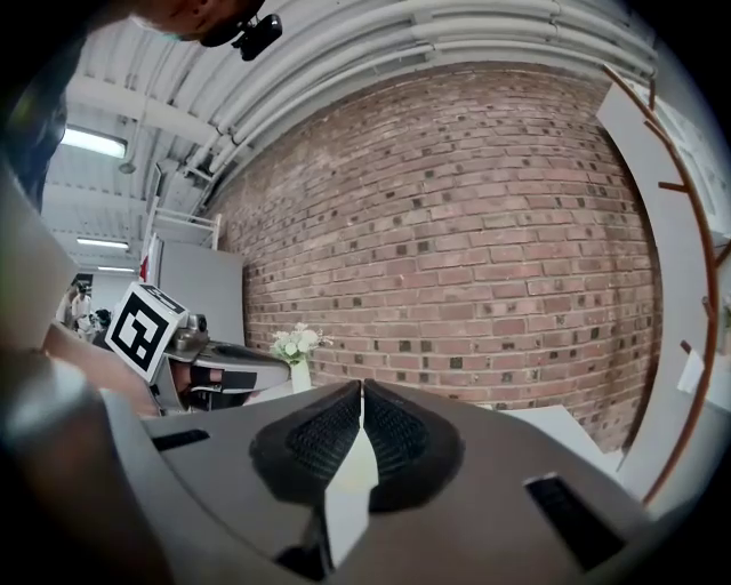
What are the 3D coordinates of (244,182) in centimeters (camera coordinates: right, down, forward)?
(-105.2, -98.4, 116.8)

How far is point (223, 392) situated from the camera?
0.13 metres

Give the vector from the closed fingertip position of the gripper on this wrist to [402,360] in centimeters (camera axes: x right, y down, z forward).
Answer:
(14.3, 18.9, 49.7)

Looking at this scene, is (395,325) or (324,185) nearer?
(395,325)

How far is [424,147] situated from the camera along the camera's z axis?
57.2 cm

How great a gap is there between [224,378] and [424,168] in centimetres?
82.1

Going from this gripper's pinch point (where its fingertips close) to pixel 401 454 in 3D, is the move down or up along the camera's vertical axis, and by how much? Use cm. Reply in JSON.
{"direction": "down", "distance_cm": 2.4}

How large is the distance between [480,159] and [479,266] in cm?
42.8

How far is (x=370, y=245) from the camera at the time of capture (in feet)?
2.19

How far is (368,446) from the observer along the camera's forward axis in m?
0.37

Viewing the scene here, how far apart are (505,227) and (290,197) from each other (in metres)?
1.05

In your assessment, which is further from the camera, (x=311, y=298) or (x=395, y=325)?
(x=311, y=298)

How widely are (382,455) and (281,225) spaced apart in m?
1.07

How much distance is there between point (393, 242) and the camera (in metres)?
0.63

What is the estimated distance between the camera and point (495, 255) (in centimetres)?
48.1

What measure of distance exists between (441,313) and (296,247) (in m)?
0.74

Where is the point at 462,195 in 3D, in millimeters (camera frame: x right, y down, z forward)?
(346, -354, 522)

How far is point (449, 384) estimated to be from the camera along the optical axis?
0.53 meters

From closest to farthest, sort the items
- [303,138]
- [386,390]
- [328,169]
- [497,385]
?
[386,390]
[497,385]
[328,169]
[303,138]

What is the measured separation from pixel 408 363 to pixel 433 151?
33.34 inches

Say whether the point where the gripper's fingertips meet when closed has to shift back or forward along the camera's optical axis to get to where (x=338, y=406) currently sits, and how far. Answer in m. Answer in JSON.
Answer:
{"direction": "back", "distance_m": 0.026}

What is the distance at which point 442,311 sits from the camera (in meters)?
0.55

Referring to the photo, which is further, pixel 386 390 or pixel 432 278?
pixel 432 278

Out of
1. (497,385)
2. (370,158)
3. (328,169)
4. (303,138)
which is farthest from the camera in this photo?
(303,138)

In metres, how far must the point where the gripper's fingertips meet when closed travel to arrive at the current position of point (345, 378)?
0.68

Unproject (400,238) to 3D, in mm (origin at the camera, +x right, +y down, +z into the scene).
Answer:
(129, -210, 617)

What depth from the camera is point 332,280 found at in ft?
2.42
